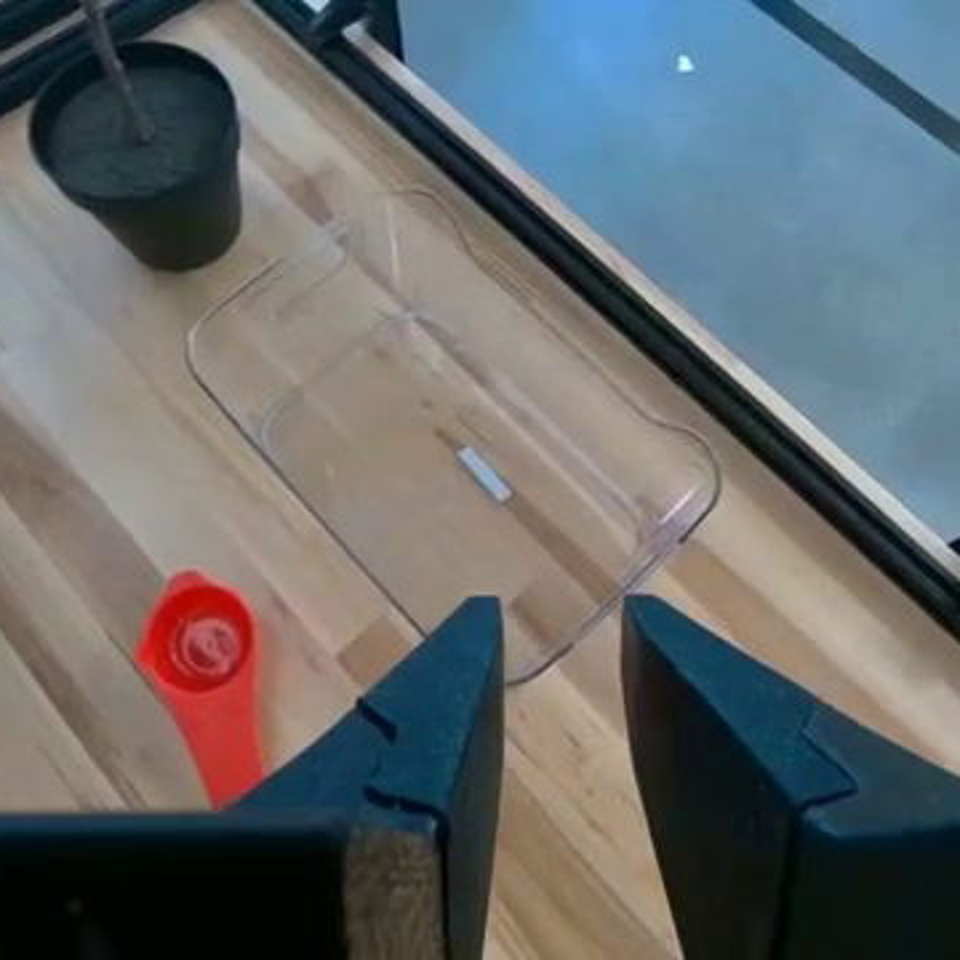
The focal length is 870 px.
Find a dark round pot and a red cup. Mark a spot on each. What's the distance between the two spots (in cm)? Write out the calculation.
Dark round pot: at (158, 188), depth ~ 49.1 cm
Red cup: at (198, 630), depth ~ 48.3 cm
Difference in the image plane ~ 25.3 cm
Depth difference = 49.1 - 48.3 = 0.8 cm
Total distance = sqrt(difference in the image plane**2 + depth difference**2) = sqrt(25.3**2 + 0.8**2) = 25.3 cm
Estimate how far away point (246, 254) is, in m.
0.59
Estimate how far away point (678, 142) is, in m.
1.76
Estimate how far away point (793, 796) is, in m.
0.06
